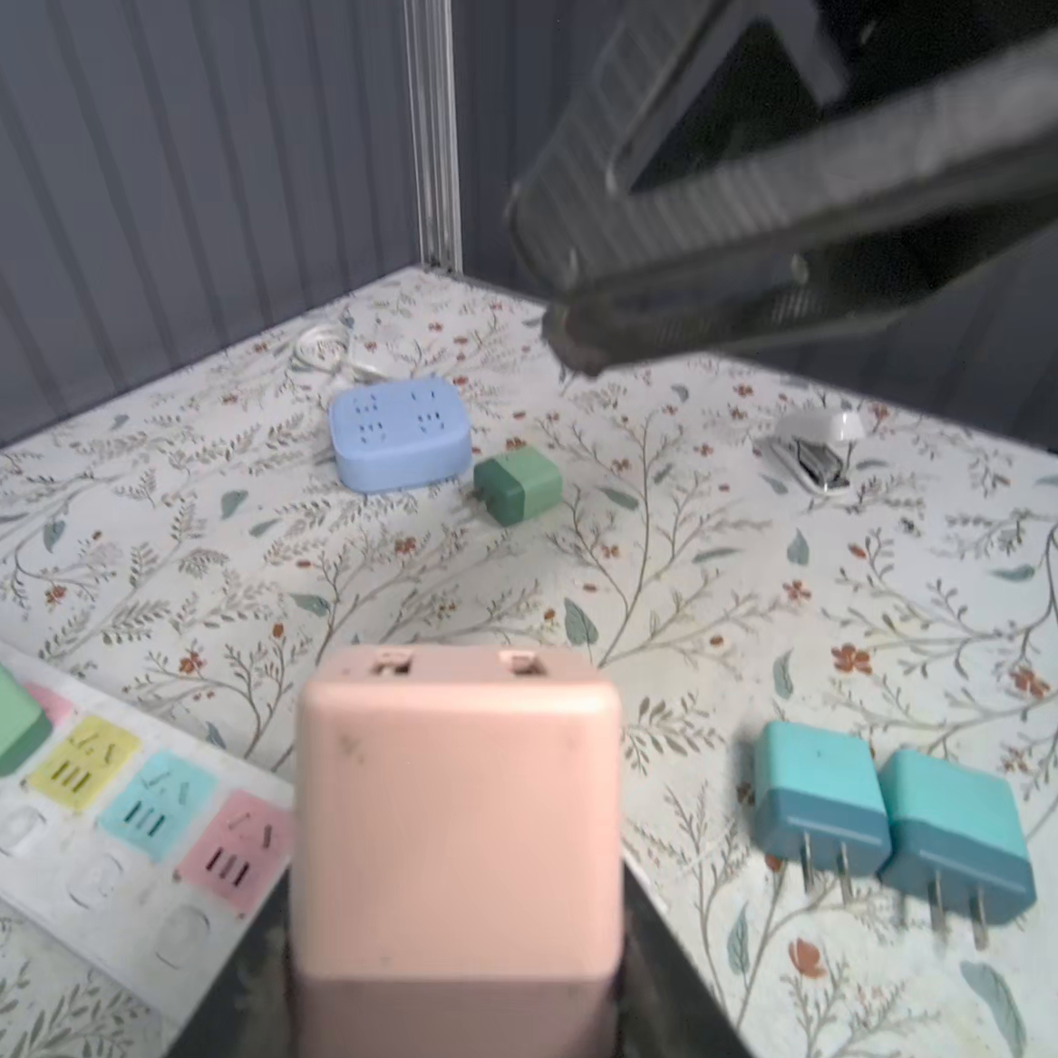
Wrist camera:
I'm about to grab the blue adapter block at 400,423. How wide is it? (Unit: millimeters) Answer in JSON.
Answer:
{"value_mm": 94}
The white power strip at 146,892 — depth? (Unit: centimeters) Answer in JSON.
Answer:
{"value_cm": 21.9}
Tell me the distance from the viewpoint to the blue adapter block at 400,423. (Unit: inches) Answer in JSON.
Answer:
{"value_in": 17.0}
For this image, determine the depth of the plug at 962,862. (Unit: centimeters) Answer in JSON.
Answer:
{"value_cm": 21.6}
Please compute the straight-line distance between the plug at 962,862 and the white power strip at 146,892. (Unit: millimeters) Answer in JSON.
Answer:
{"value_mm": 290}
